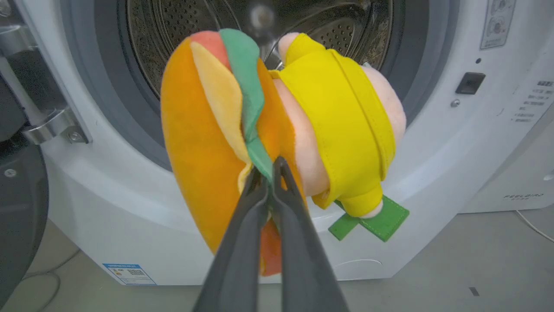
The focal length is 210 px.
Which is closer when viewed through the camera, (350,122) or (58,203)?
(350,122)

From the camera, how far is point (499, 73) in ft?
0.650

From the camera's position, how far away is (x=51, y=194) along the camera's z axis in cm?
25.5

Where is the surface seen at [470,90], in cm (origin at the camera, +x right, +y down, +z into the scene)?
(20.3, -6.3, 21.1)

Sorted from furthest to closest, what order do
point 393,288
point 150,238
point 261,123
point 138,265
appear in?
point 393,288
point 138,265
point 150,238
point 261,123

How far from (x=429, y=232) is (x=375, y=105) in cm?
35.2

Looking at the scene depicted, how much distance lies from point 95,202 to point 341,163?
31.3 cm

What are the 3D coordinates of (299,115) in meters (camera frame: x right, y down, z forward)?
(0.013, -0.019, 0.113)

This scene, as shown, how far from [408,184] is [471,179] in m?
0.080

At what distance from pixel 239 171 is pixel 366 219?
109 millimetres

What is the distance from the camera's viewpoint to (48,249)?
523mm

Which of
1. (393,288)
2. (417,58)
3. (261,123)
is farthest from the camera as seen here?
(393,288)

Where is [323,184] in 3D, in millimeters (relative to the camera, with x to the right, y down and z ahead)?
(28, 20, 125)

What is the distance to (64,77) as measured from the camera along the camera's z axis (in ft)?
0.619

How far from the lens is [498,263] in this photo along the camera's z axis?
0.541 meters

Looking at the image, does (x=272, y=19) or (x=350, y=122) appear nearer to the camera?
(x=350, y=122)

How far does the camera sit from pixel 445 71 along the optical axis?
0.201 m

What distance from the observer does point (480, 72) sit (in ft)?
0.658

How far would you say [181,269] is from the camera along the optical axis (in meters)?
0.400

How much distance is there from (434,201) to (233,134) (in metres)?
0.328

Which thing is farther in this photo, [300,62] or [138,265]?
[138,265]

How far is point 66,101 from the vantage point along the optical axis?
0.199 metres

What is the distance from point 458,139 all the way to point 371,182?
0.629 feet
